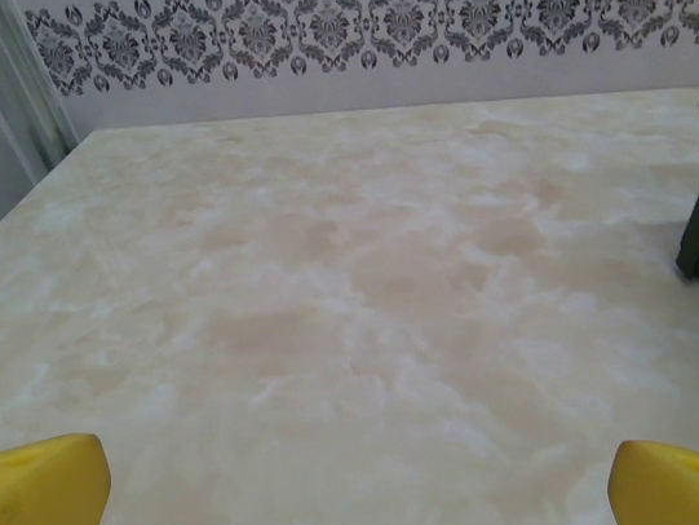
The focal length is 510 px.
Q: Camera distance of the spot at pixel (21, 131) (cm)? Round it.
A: Depth: 46 cm.
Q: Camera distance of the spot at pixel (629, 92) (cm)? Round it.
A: Depth: 43 cm.
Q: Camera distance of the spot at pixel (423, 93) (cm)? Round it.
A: Depth: 44 cm.
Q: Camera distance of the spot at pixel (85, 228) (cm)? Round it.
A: Depth: 35 cm.
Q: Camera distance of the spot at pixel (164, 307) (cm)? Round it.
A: Depth: 28 cm.
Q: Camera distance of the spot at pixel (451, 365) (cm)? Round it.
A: Depth: 22 cm.
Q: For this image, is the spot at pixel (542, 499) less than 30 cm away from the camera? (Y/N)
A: Y
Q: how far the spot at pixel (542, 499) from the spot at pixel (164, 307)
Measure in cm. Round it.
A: That's roughly 20 cm.
